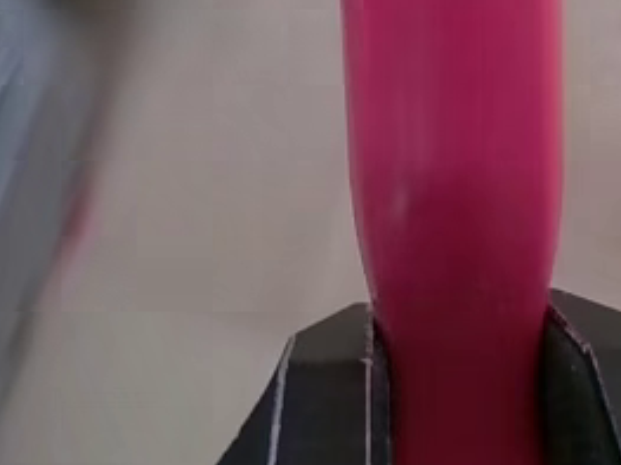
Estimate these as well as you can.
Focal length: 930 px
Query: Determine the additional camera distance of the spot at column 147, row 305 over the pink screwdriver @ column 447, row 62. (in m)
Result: 0.049
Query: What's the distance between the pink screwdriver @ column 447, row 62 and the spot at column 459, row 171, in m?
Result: 0.010
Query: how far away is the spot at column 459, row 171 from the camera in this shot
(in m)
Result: 0.082
